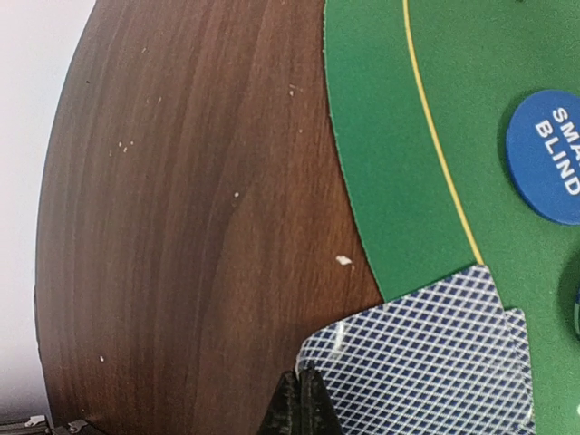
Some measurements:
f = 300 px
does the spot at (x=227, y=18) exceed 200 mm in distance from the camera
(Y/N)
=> N.
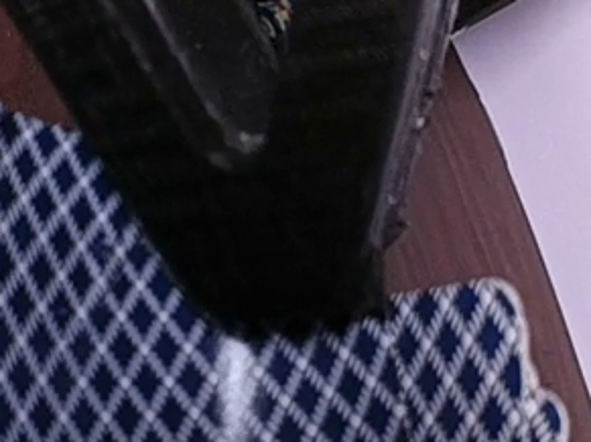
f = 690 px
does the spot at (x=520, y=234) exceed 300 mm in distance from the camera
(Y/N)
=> Y.
